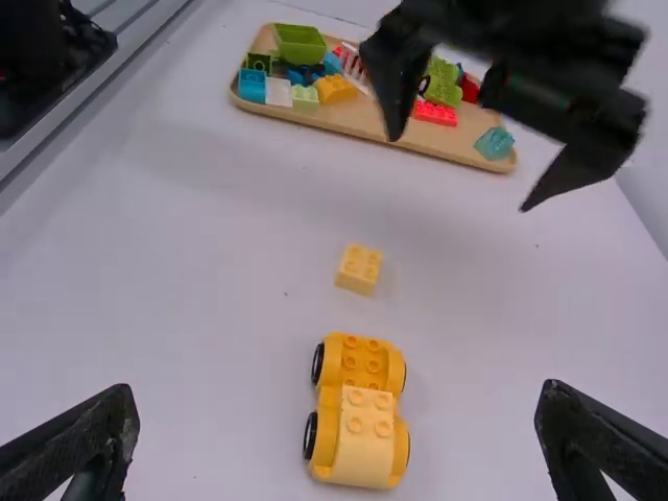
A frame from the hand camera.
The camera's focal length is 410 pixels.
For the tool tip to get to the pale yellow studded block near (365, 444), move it 16 millimetres to the right, 118 millimetres down and 86 millimetres forward.
